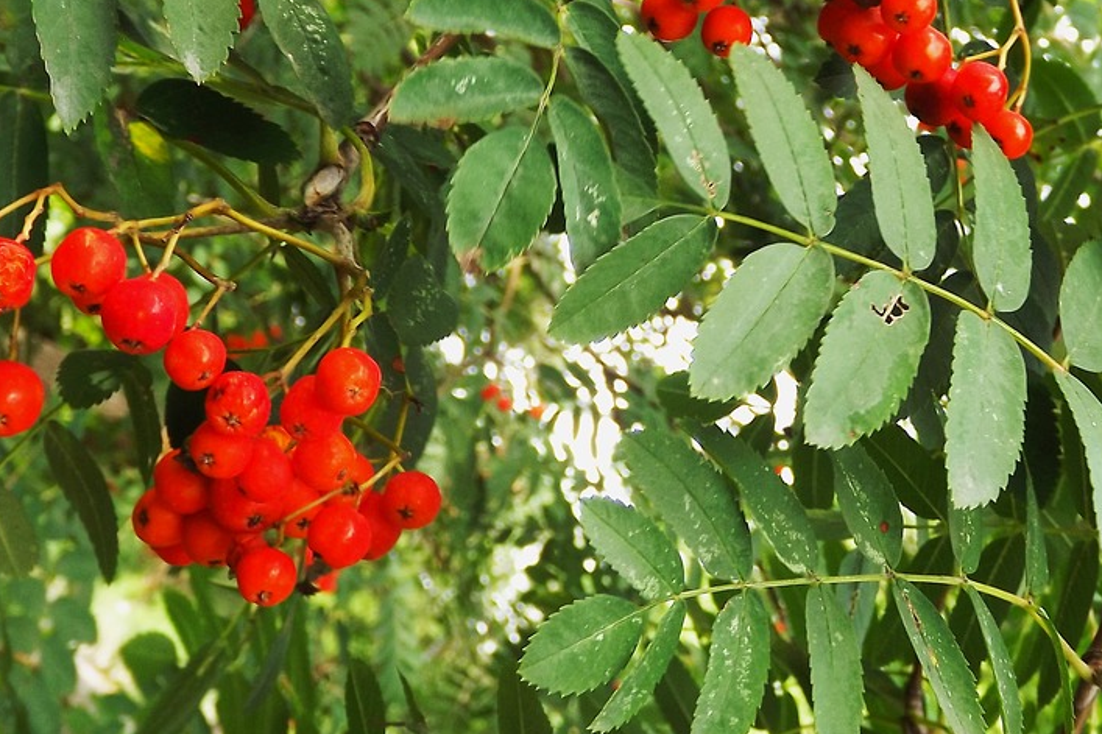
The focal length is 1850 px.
| the cluster of red berries at (275,477) measured width | 0.040 metres |
| depth reading for the cluster of red berries at (275,477) | 0.284 metres |
